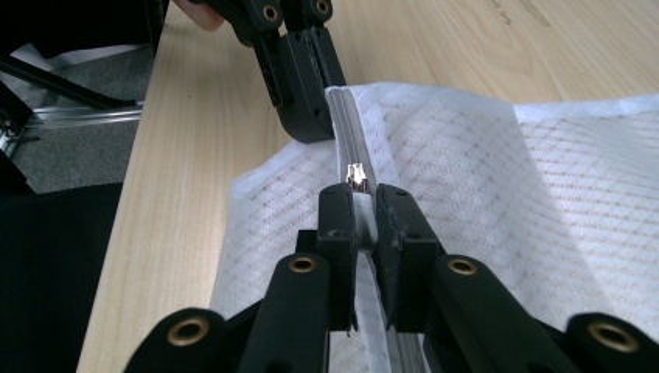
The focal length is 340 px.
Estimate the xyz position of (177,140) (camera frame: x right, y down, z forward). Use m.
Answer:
(-0.091, -0.027, 0.202)

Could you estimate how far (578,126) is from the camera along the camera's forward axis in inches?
7.66

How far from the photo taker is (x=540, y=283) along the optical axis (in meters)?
0.134

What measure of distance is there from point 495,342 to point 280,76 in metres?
0.117

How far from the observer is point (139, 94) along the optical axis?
3.676ft

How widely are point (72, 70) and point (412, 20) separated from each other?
4.505 feet

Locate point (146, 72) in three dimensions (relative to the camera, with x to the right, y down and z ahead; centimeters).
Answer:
(-64.0, -40.1, 118.0)

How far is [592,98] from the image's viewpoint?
0.209 metres

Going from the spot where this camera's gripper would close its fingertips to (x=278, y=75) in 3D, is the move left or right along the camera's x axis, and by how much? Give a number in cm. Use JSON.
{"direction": "left", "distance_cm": 2.9}

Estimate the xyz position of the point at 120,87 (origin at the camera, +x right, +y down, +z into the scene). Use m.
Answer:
(-0.707, -0.334, 1.137)

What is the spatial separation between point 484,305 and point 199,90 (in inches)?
8.67

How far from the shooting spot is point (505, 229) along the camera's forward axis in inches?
5.82

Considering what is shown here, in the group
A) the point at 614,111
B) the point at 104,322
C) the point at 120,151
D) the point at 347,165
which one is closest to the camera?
the point at 347,165

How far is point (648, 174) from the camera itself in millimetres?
176

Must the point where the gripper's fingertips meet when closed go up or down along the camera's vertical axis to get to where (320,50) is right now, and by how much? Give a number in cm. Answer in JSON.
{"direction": "up", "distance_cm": 6.4}

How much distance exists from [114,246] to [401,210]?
0.151 metres

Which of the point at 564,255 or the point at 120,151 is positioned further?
the point at 120,151

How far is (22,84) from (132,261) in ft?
4.671

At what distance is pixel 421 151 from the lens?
15.7cm

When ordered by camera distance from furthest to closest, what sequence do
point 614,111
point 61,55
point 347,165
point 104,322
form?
point 61,55, point 614,111, point 104,322, point 347,165

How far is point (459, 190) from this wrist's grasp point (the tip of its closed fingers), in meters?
0.068

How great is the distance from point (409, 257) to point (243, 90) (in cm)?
18.9

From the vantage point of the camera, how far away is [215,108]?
0.217 metres

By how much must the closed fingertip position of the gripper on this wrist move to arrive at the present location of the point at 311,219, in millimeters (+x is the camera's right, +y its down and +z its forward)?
(-17, 10, 51)

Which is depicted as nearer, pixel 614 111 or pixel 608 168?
pixel 608 168

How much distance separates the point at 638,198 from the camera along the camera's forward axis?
16.7 centimetres

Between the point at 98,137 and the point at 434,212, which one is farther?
the point at 98,137
